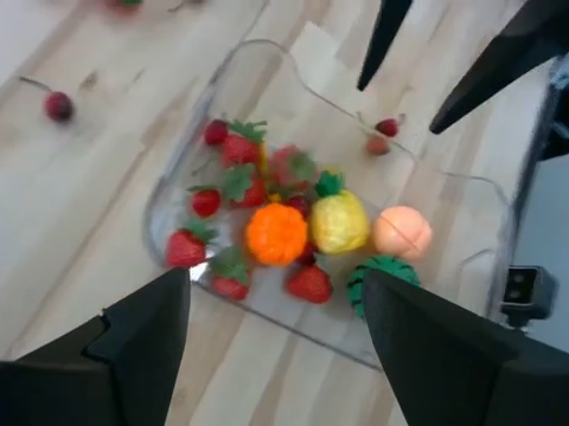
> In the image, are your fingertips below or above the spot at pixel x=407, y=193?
below
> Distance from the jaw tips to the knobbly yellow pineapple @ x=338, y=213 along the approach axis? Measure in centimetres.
20.6 cm
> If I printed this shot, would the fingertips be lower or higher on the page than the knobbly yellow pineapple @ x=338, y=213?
lower
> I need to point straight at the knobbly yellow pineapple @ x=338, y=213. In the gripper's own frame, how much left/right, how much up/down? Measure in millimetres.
69 mm to the right / 51 mm down
